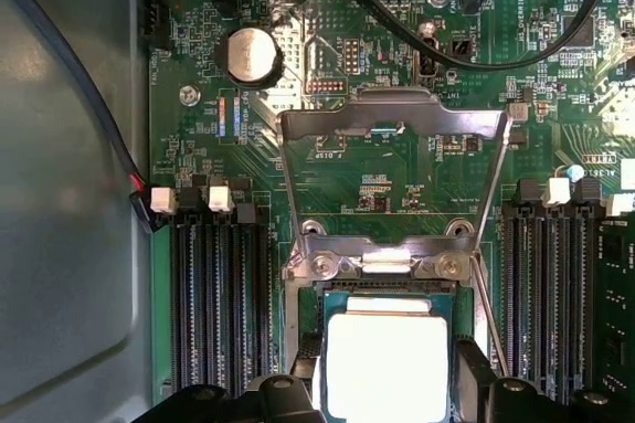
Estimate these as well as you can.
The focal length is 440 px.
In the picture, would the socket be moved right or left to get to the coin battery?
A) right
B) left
B
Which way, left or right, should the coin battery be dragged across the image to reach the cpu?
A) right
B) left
A
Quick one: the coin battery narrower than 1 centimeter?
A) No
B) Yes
A
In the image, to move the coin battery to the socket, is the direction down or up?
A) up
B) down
B
